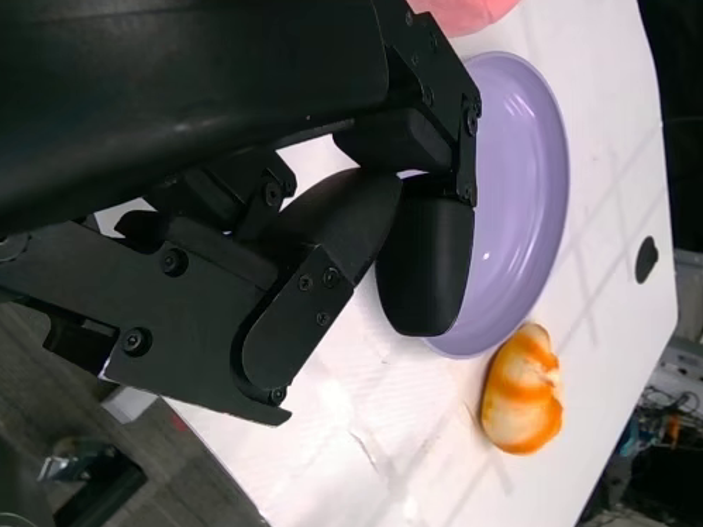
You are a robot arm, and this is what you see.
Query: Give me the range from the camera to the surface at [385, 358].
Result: 368 millimetres
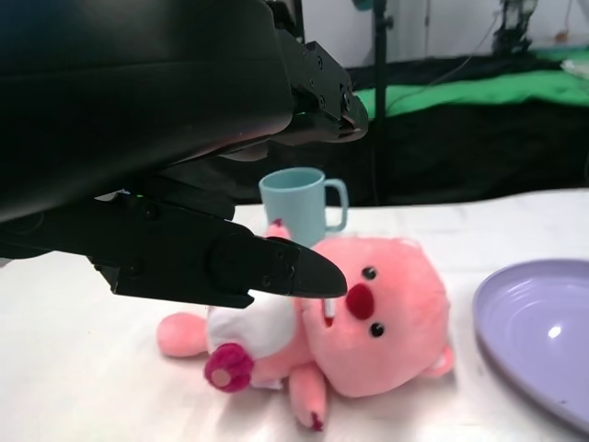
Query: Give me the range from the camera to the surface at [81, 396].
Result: 310 millimetres
